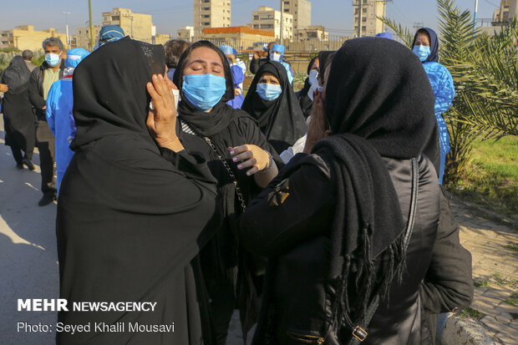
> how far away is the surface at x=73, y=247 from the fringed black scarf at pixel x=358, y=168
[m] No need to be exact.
0.9m
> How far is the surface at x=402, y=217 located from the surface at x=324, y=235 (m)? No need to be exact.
0.2m
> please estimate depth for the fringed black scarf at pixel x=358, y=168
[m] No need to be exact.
1.7m
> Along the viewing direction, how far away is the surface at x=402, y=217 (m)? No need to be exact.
1.8m
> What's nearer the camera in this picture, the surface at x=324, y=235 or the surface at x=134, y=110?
the surface at x=324, y=235
